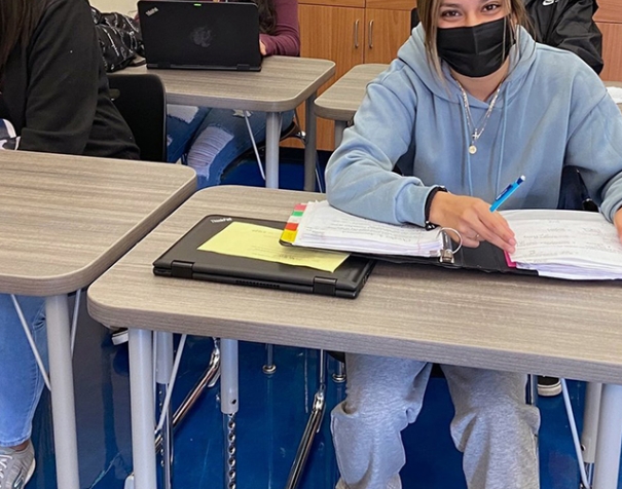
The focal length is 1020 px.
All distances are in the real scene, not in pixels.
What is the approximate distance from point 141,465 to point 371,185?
20.9 inches

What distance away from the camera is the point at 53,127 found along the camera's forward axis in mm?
2024

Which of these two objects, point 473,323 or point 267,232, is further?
point 267,232

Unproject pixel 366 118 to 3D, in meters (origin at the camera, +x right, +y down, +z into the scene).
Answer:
(0.09, -0.21, 1.70)

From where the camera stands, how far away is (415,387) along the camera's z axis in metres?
1.66

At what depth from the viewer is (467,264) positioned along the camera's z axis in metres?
1.40

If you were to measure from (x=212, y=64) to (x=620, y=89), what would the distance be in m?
1.05

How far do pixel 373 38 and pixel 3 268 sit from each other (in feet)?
9.39

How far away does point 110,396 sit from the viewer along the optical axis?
2492 millimetres

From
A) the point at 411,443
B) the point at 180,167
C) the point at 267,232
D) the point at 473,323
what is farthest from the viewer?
the point at 411,443

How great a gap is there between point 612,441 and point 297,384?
1.31m

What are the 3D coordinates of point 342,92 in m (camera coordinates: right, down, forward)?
(0.08, -0.37, 2.52)

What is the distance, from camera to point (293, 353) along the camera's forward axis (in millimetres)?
2737

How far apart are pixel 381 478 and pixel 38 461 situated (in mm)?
886

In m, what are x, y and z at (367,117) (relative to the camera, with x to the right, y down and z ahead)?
(0.09, -0.21, 1.70)

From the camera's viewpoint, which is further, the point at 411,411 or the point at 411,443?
the point at 411,443

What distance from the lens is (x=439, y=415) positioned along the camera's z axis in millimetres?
2444

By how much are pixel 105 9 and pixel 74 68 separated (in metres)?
2.37

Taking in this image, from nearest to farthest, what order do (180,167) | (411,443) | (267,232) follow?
(267,232)
(180,167)
(411,443)

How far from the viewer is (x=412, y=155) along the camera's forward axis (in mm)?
1783

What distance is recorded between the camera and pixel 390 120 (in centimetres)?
169

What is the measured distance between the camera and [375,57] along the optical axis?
408 centimetres
